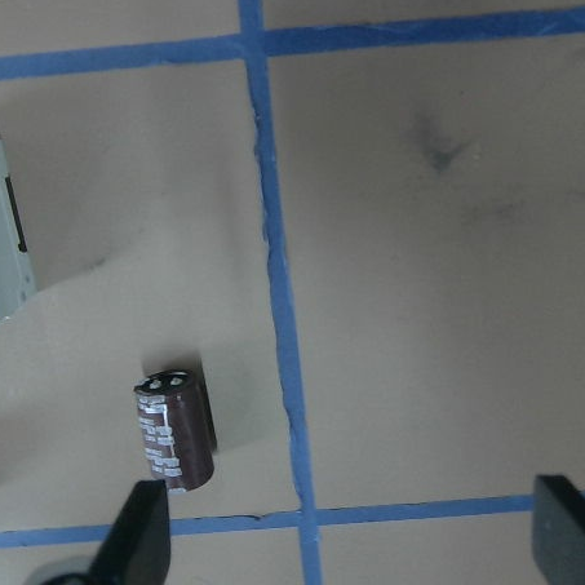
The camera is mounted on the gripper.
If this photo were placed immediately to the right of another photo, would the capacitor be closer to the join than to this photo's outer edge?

yes

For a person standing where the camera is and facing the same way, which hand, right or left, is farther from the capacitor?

right

